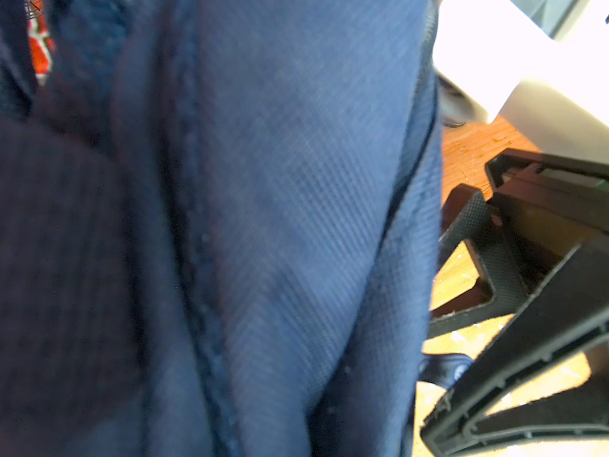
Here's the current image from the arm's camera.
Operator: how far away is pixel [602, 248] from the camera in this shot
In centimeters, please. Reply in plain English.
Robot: Pixel [602, 248] lies at roughly 8.5cm from the camera.
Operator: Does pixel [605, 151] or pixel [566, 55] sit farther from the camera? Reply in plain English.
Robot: Between pixel [605, 151] and pixel [566, 55], the more distant from the lens is pixel [605, 151].
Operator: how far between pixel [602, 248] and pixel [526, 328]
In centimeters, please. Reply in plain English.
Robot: The segment joining pixel [602, 248] and pixel [526, 328] has a length of 3.0cm.
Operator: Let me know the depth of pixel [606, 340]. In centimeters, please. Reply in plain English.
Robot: In camera coordinates, pixel [606, 340] has a depth of 8.1cm.
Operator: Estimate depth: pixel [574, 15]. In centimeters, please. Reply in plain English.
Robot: Pixel [574, 15] lies at roughly 7.9cm from the camera.
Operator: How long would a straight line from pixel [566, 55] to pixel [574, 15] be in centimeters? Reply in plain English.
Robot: The real-world distance between pixel [566, 55] and pixel [574, 15] is approximately 0.9cm.
